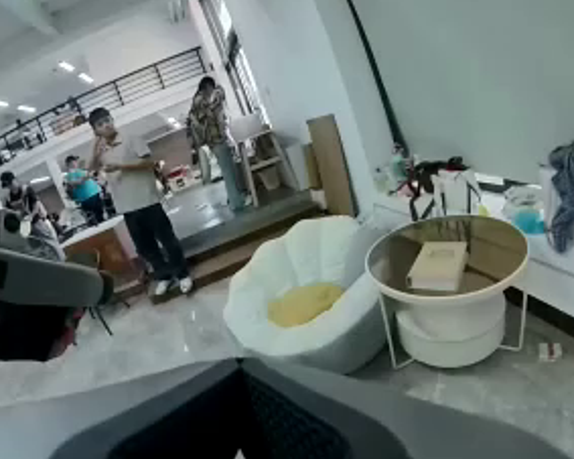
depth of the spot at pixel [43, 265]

About 0.18 m.

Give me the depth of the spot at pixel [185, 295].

About 2.48 m.

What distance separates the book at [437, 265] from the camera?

About 0.98 m.

